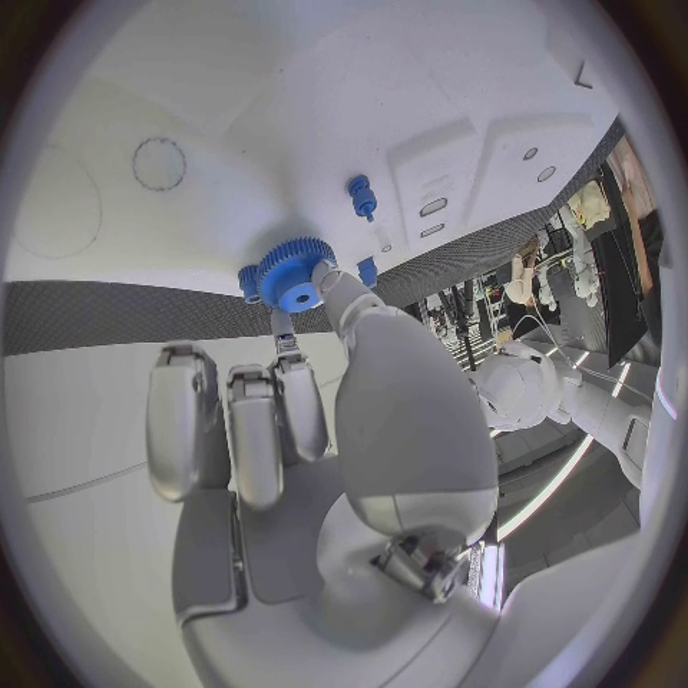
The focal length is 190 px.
**Estimate, in the real 3D scene, the distance from pixel (x=379, y=174) to the blue peg at (x=360, y=197). Report lengths in mm.**
17 mm

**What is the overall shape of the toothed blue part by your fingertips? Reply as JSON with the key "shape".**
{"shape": "round"}

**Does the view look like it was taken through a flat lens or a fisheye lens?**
A fisheye lens

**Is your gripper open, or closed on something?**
Closed on something

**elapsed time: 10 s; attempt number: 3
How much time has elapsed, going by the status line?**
10 s

**Find the depth of the blue peg at (x=360, y=197). Report lengths in mm.**
98 mm

